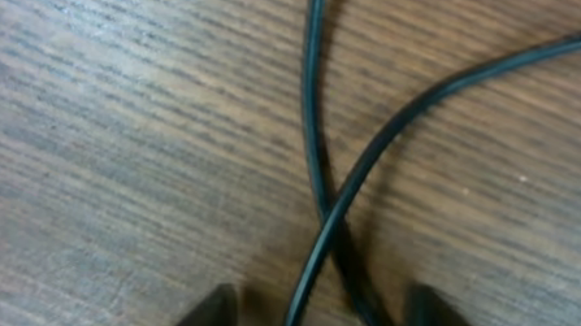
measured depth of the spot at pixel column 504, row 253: 3.7 in
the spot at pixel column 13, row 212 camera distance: 4.2 in
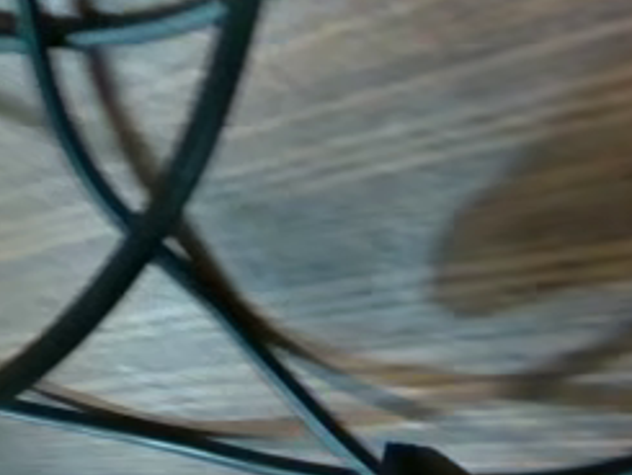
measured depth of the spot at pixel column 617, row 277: 4.1 in
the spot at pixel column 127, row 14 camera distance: 3.8 in
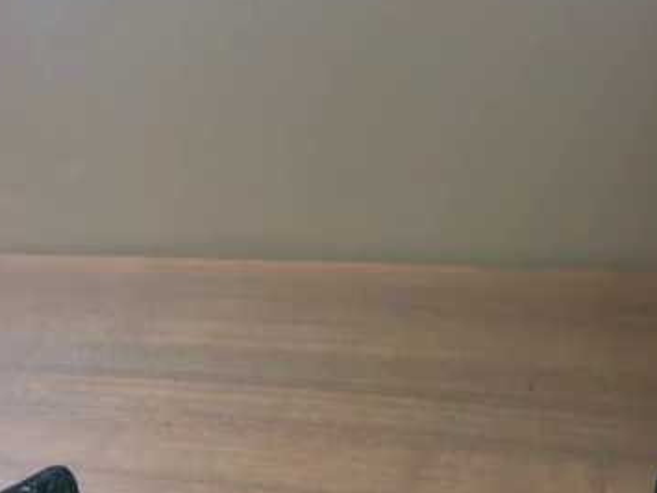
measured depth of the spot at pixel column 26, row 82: 26.3 in
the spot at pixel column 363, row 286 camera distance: 23.4 in
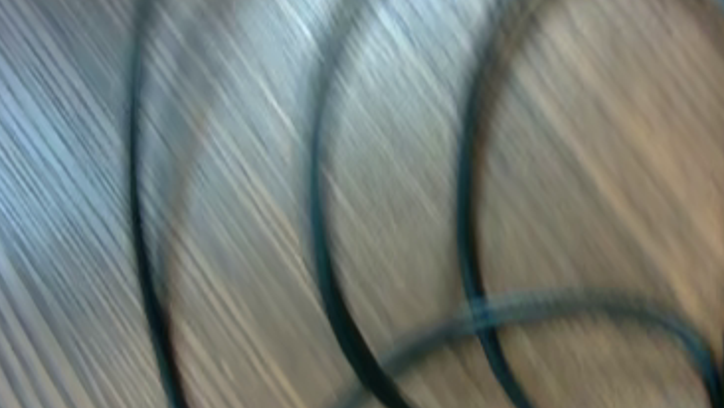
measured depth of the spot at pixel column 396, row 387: 5.4 in
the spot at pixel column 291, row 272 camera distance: 5.7 in
